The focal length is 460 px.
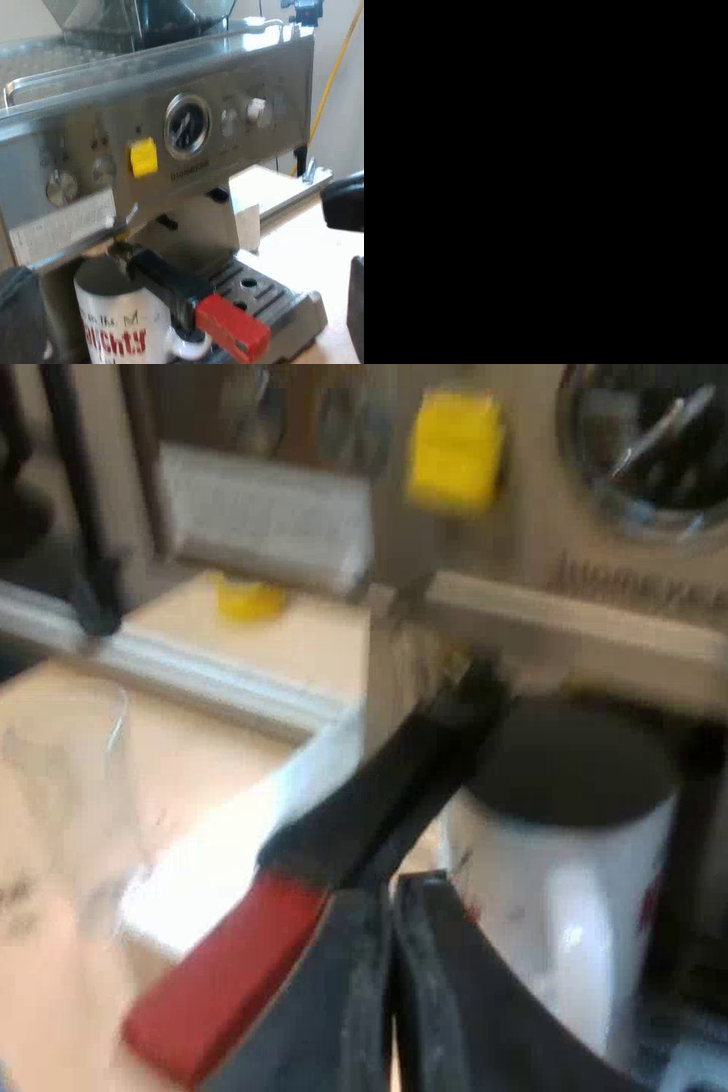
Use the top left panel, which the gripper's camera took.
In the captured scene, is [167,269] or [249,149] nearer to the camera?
[167,269]

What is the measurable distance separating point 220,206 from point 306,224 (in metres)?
0.243

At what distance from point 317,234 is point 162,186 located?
441 millimetres

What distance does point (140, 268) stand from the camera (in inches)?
13.04

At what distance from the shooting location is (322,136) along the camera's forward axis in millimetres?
1502

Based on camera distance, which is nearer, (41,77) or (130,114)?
(41,77)

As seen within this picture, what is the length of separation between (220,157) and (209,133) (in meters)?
0.025

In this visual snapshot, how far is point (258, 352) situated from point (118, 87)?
17.9cm

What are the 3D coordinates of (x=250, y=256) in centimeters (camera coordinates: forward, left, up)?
(58.0, -8.7, -9.5)

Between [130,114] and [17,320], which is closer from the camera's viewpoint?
[17,320]

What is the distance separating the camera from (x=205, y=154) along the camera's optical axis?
0.356 metres

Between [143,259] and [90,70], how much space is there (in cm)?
13.7

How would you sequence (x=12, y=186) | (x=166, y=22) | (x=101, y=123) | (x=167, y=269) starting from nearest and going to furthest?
(x=12, y=186) < (x=101, y=123) < (x=167, y=269) < (x=166, y=22)

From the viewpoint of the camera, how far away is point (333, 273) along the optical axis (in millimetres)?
617

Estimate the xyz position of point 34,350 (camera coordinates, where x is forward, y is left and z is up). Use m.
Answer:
(0.113, 0.036, -0.042)

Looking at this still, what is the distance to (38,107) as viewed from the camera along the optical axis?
0.829 feet

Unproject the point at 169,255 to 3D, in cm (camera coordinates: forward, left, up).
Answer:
(50.9, 1.4, -8.1)

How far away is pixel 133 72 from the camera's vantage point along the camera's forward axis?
305mm

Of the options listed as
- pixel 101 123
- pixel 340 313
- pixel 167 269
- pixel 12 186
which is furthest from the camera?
pixel 340 313

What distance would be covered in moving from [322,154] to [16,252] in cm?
138.2

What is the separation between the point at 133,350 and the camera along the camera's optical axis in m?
0.402

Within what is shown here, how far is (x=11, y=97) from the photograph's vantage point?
0.250 meters

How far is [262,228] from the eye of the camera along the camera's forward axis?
2.406 feet
